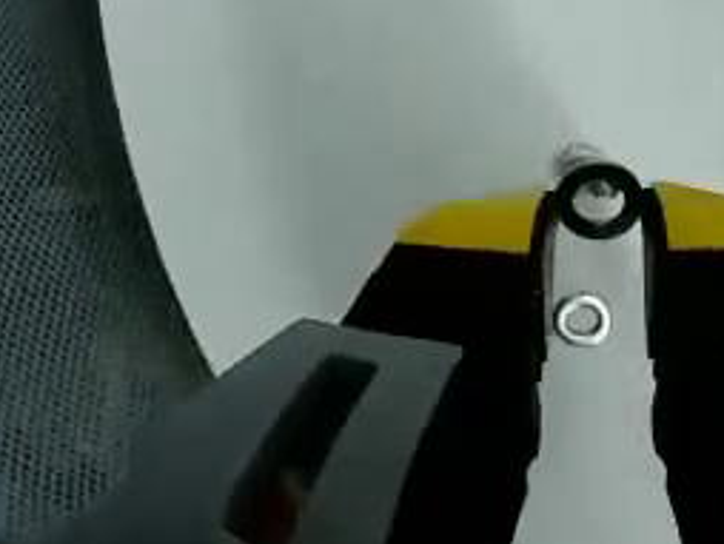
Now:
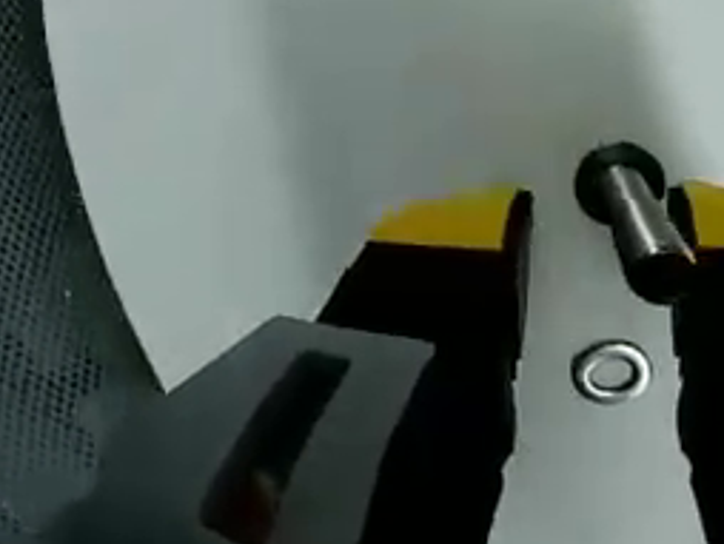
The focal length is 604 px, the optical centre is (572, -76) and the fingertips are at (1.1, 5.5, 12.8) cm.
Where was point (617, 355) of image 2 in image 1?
[586, 304]
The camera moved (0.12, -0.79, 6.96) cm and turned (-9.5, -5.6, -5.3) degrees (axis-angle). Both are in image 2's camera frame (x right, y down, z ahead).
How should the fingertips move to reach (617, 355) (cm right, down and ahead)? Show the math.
In image 1: (586, 304)
Lens distortion: too large to triangulate
Depth ≈ 12.2 cm
Right of the camera ≈ 1.1 cm
Down from the camera ≈ 10.7 cm
Offset = (right, down, depth) - fingertips = (1.1, 10.7, 12.2) - (1.1, 5.5, 12.8) = (0.0, 5.2, -0.6) cm
Between the fingers? no
